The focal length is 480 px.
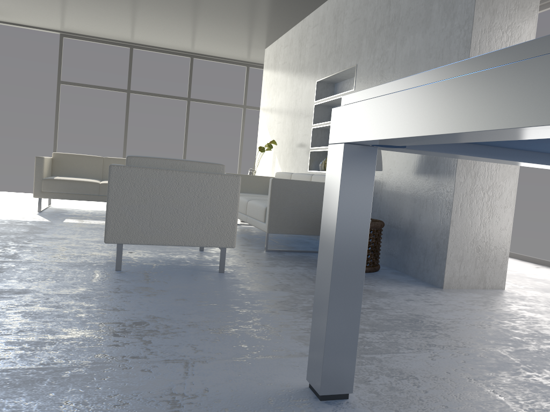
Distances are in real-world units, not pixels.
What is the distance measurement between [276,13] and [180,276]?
3.97 metres

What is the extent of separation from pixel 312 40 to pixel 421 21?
2.17m

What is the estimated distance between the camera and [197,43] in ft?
23.7

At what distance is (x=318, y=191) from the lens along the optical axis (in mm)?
3853

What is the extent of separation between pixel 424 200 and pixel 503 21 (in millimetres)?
1207

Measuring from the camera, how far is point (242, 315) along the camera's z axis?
2.05 metres

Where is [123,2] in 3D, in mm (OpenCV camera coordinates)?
(-1803, -2422, 5659)

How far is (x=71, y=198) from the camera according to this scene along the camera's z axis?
203 inches

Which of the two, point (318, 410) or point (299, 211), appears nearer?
point (318, 410)

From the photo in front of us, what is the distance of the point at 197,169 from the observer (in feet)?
9.24

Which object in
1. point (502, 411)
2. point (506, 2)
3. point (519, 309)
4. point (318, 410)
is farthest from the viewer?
point (506, 2)

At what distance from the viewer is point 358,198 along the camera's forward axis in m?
1.30

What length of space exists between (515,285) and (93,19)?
6.03 metres

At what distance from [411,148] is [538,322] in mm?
1612

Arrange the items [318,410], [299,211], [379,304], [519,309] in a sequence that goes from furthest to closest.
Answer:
1. [299,211]
2. [519,309]
3. [379,304]
4. [318,410]

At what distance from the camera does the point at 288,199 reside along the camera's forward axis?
3779mm

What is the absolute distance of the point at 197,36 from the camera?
6.83 m

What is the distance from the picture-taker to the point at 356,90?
4.27 metres

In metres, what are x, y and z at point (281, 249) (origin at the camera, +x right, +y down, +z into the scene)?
(0.05, 0.36, 3.88)

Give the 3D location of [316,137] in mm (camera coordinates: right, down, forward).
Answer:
(450, -756, 5219)

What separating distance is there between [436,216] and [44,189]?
13.2 feet

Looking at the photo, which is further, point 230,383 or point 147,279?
point 147,279
